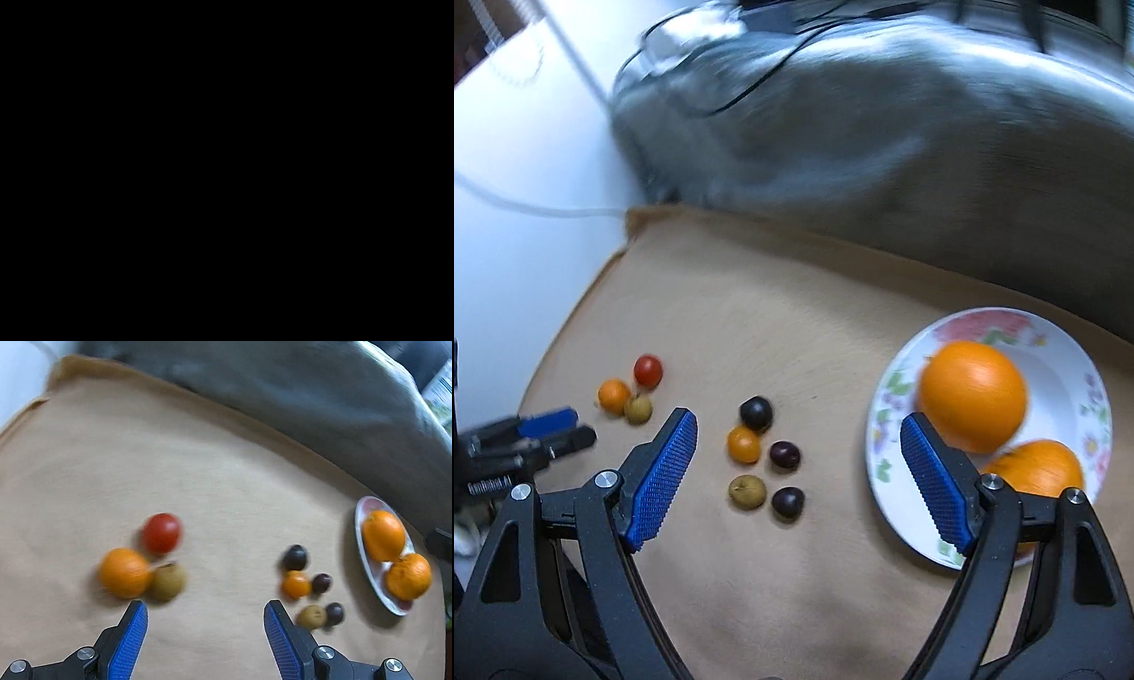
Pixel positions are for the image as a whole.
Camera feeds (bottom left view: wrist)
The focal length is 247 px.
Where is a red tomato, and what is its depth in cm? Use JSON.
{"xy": [162, 532], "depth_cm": 18.7}
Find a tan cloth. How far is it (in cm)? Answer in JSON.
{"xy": [91, 467], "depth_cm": 20.9}
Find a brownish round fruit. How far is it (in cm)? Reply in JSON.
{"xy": [169, 582], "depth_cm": 17.6}
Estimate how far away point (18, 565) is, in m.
0.153
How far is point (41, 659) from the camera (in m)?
0.134
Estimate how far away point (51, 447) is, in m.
0.202
